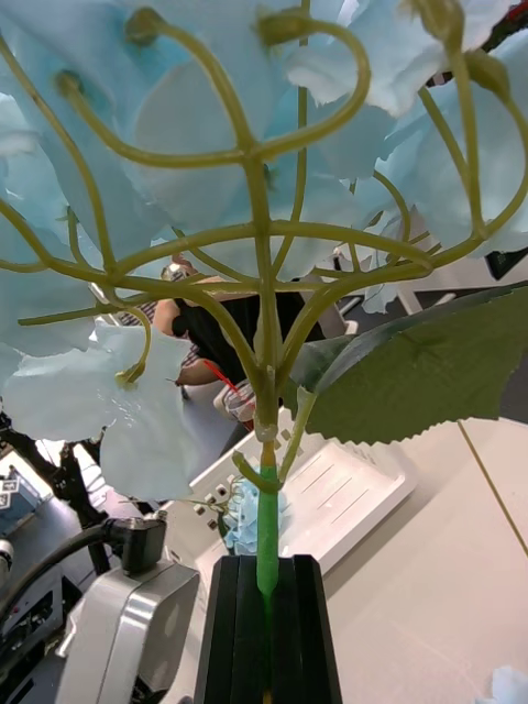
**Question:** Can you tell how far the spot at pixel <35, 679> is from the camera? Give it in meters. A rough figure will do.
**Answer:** 1.8

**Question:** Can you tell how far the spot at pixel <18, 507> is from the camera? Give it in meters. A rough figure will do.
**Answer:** 4.1

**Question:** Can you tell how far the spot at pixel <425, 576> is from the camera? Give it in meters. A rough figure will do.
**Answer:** 0.5

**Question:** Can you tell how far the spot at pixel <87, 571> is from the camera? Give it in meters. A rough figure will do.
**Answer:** 2.5

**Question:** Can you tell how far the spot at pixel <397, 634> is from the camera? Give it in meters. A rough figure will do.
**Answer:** 0.4

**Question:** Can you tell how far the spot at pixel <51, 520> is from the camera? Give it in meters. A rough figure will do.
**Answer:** 3.7

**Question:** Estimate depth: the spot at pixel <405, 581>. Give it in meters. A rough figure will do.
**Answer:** 0.5

